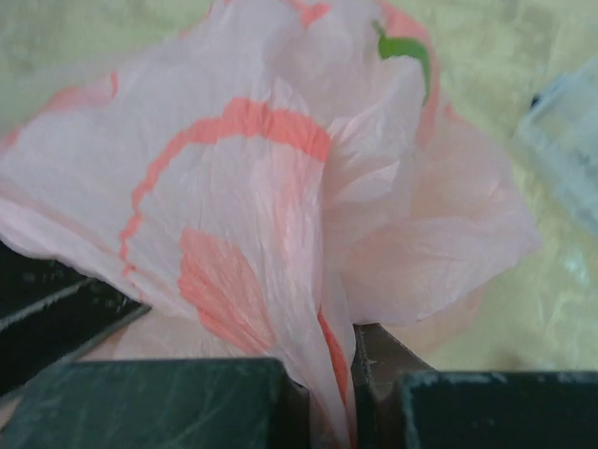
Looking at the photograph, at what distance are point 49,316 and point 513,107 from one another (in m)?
0.299

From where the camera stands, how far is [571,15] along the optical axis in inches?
11.69

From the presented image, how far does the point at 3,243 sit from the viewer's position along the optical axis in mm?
166

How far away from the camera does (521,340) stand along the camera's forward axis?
25.5 cm

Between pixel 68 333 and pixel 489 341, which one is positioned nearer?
pixel 68 333

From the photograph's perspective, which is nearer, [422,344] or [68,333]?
[68,333]

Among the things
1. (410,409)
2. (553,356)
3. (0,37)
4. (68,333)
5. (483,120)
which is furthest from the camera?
(0,37)

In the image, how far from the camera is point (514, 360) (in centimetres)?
25.3

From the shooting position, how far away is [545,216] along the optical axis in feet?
0.881

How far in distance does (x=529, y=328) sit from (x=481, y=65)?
0.625 feet

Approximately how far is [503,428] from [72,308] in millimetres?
181

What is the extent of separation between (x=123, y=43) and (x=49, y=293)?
0.242 meters

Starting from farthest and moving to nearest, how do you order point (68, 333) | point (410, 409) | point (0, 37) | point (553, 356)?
point (0, 37)
point (553, 356)
point (68, 333)
point (410, 409)

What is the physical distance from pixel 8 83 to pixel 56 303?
0.258m

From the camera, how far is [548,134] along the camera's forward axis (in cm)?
26.6

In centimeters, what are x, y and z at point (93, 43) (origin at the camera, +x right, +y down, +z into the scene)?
(-15.8, -14.1, 34.7)

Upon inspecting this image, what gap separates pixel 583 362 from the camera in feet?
0.807

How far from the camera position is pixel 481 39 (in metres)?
0.303

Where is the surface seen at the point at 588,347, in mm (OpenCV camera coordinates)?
(185, 79, 247)

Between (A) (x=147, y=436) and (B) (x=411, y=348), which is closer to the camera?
(A) (x=147, y=436)

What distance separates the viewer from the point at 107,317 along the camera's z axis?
0.187 metres

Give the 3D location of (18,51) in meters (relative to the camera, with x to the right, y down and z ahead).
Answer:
(-0.217, -0.135, 0.354)

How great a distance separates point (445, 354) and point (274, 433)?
0.833 feet
